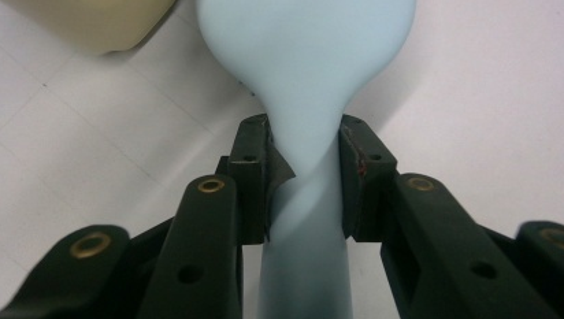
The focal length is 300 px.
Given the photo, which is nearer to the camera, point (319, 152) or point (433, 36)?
point (319, 152)

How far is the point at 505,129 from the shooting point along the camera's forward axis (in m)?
0.13

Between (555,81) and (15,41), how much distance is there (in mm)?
239

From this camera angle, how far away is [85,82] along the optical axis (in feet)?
0.42

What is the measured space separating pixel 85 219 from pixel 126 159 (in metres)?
0.03

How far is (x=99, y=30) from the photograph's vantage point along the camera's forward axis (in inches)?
4.20

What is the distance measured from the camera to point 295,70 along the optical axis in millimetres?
86

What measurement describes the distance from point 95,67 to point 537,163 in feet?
0.64

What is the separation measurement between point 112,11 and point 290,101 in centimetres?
7.0

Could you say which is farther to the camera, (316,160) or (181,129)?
(181,129)

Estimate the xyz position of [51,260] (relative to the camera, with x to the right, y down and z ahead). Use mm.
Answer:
(-39, 17, 51)

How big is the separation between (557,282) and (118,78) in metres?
0.15

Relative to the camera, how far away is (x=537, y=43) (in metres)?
0.13

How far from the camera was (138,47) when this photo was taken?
0.430ft

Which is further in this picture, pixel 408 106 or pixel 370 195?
pixel 408 106

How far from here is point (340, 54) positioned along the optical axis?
0.280 ft

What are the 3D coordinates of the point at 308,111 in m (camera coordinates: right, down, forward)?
(0.008, -0.014, 0.087)

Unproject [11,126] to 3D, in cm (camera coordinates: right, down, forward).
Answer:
(-11.6, -1.4, 12.8)

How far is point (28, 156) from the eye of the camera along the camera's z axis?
12.6 centimetres

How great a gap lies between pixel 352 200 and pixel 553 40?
13.2cm

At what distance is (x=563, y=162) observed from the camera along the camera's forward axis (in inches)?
4.94
